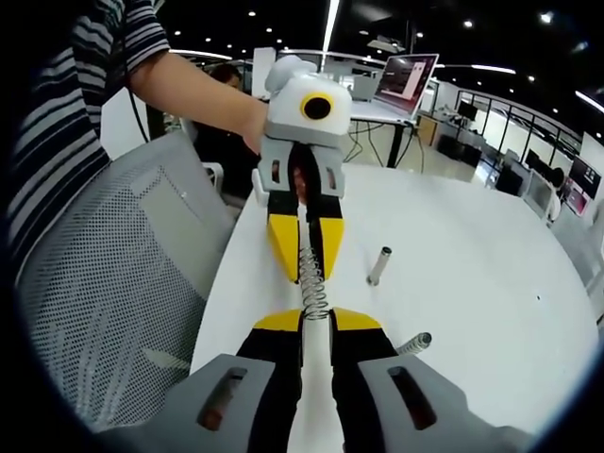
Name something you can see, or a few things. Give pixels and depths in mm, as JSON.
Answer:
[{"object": "spring", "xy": [311, 277], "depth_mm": 131}]

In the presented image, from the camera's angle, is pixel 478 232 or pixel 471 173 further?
pixel 471 173

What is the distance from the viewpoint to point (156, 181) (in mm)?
176

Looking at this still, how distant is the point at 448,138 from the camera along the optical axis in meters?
3.67

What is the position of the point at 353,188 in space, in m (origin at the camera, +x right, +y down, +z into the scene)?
(0.094, -0.078, 0.429)

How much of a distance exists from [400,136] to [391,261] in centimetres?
66.4

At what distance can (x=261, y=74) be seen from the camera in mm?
4145

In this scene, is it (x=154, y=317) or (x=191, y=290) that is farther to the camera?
(x=191, y=290)

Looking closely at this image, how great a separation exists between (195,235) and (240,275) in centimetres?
7.8

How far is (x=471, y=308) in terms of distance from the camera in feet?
0.65

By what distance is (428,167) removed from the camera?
2.97 m

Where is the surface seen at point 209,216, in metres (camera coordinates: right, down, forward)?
(-0.144, -0.010, 0.261)

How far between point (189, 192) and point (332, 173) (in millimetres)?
186

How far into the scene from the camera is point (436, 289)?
0.746 feet

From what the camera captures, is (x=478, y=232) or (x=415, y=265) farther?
(x=478, y=232)

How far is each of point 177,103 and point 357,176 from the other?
0.42 meters

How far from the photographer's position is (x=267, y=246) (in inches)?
10.87

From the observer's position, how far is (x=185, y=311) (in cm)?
18.3
